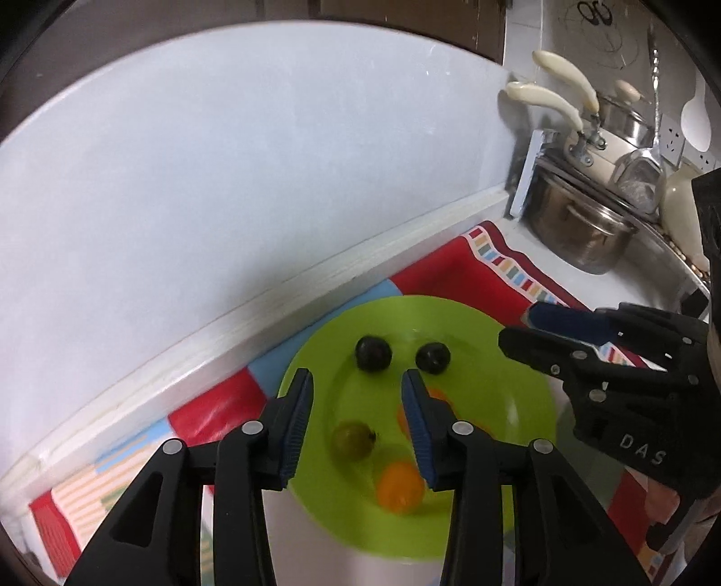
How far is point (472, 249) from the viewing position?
31.4cm

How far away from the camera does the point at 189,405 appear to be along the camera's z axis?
7.09 inches

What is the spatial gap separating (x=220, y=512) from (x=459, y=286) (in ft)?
0.93

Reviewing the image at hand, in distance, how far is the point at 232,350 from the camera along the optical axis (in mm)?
190

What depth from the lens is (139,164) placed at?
9.0 centimetres

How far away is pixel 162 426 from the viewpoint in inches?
6.51

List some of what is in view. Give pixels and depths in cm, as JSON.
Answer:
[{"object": "orange fruit", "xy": [400, 487], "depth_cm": 13.7}, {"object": "green plate", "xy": [518, 397], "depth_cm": 18.9}, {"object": "steel pot", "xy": [581, 226], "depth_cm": 27.7}, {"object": "small green fruit", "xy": [353, 440], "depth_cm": 16.1}]

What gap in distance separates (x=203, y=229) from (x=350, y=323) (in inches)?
5.45

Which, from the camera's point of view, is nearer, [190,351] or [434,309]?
[190,351]

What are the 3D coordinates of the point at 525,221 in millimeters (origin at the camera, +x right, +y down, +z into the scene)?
(284, -144, 393)

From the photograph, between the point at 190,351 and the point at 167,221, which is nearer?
the point at 167,221

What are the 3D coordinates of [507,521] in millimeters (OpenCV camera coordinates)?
(99, 144, 122)

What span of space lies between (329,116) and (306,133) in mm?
19

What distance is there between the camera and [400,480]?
0.14 meters

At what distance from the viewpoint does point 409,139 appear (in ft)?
0.65

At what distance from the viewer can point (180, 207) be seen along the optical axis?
0.12m

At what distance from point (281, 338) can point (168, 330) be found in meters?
0.09

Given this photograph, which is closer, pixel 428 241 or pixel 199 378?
pixel 199 378
